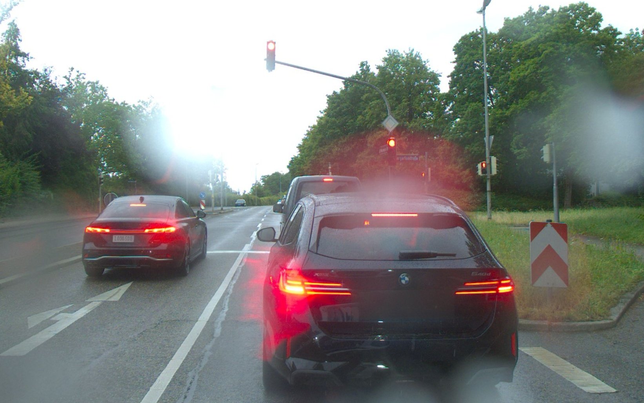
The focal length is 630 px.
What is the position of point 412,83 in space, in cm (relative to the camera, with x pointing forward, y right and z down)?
(5883, 839, -1041)

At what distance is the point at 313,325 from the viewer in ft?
13.5

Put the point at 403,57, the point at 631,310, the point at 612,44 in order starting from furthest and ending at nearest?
the point at 403,57
the point at 612,44
the point at 631,310

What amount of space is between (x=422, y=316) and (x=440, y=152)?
5046cm

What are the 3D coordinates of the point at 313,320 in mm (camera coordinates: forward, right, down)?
(4130, -52, 738)

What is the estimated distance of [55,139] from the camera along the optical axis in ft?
135

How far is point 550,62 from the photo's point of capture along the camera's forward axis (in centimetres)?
4804

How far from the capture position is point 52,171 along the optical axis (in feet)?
130

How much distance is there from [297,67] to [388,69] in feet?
140

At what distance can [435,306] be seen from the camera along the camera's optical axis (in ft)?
13.7

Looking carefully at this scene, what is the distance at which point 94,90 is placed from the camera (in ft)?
235

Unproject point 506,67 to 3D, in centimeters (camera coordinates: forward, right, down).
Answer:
(4981, 1442, -1001)

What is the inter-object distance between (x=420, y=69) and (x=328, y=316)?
58.6 m

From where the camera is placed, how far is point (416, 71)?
6068 centimetres

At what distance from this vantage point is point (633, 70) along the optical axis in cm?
1905

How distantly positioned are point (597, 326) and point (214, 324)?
14.3 feet

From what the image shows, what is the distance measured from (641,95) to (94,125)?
60998 millimetres

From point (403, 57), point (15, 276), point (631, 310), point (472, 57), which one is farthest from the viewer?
point (403, 57)

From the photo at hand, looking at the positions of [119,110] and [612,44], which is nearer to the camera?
[612,44]

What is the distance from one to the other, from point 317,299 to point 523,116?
4705cm

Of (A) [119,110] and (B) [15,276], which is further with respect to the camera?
(A) [119,110]

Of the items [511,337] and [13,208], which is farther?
[13,208]

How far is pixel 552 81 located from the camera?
42.0 m
